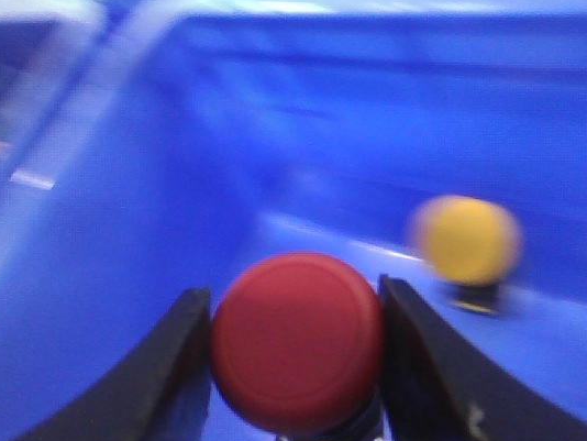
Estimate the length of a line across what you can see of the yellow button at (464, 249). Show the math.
Actual span ≈ 3.7 cm
Opposite edges: (459, 283), (473, 198)
Span in the image = sqrt((473 - 459)^2 + (283 - 198)^2) = 86 px
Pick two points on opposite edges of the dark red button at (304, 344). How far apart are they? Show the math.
Actual span ≈ 3.2 cm
Opposite edges: (211, 344), (383, 344)
Span in the image = 383 - 211 = 172 px
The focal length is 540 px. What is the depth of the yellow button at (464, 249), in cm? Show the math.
Distance = focal length * actual span / span in the image = 540 * 3.7 / 86 = 23.2 cm
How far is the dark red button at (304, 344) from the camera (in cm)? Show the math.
Distance = focal length * actual span / span in the image = 540 * 3.2 / 172 = 10.0 cm
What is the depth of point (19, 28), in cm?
36.1
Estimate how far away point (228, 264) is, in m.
0.360
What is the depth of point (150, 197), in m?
0.294
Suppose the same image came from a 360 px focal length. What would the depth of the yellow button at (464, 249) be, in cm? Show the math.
Distance = focal length * actual span / span in the image = 360 * 3.7 / 86 = 15.5 cm
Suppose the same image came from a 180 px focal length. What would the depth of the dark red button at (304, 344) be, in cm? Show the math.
Distance = focal length * actual span / span in the image = 180 * 3.2 / 172 = 3.3 cm
